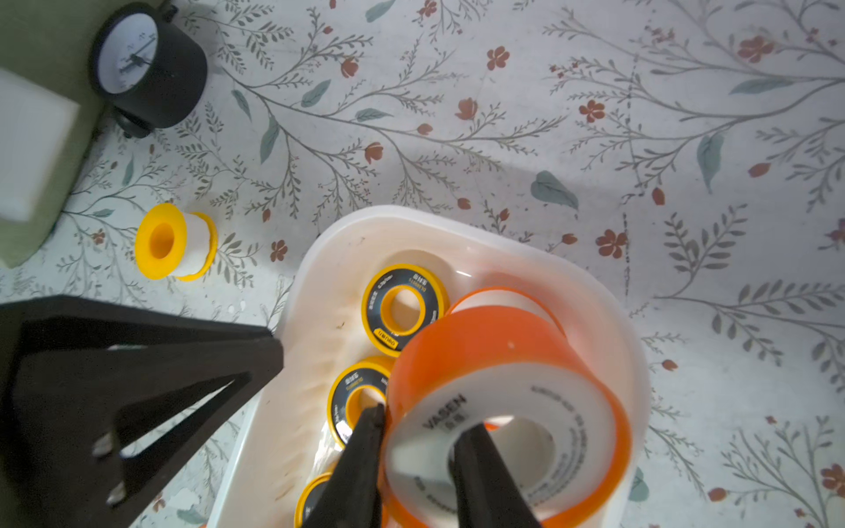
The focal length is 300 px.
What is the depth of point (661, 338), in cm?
16.7
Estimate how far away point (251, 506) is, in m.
0.17
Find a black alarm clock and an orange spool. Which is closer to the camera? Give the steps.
Black alarm clock: pixel (148, 67), depth ≈ 24.8 cm
Orange spool: pixel (491, 361), depth ≈ 7.3 cm
Comparison: 7.3 < 24.8
Answer: orange spool
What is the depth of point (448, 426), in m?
0.08
